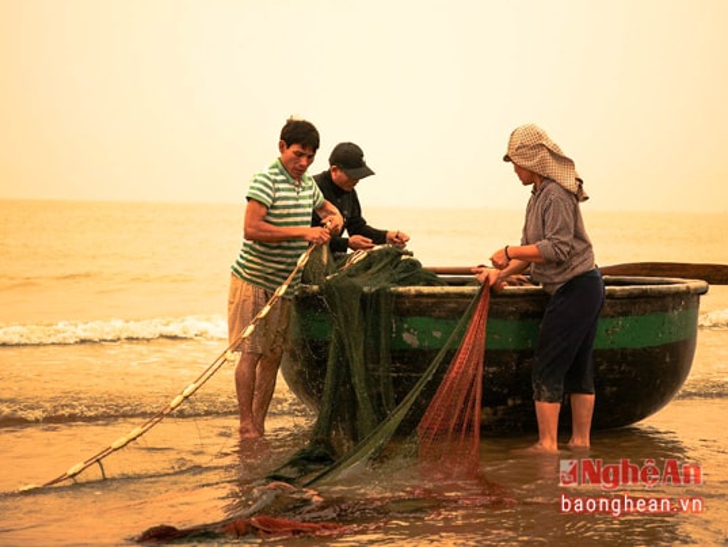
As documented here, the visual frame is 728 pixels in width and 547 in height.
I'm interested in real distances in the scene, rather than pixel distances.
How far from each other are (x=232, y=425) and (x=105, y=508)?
8.18 ft

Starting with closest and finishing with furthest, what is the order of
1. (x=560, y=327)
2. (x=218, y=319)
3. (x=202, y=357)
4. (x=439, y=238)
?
1. (x=560, y=327)
2. (x=202, y=357)
3. (x=218, y=319)
4. (x=439, y=238)

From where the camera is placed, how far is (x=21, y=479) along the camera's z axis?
5.78 meters

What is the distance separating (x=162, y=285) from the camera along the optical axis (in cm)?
2378

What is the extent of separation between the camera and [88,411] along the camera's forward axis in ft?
26.4

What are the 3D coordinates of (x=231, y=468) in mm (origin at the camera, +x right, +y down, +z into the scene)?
(-737, 1083, 5953)

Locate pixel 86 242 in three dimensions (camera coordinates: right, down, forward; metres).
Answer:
(-11.47, -1.29, 44.27)

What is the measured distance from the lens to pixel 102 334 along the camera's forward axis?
1294 cm

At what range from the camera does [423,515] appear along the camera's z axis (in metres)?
4.81

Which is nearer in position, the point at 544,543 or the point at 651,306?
the point at 544,543

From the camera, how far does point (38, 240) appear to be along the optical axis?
46.3 meters

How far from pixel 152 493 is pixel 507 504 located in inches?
69.1

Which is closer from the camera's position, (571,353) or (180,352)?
(571,353)

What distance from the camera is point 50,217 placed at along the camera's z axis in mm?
72674

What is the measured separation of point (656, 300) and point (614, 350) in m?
0.43

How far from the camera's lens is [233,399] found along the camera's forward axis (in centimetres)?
857

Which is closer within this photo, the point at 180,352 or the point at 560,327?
the point at 560,327

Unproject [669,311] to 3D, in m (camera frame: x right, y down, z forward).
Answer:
(1.84, 0.23, 6.49)

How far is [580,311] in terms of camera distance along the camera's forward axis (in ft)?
19.0

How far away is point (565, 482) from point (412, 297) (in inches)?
52.6

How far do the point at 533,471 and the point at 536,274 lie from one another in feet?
3.51

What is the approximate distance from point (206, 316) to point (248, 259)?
9.61 metres

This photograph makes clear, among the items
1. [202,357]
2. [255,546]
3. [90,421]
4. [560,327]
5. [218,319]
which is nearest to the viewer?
[255,546]
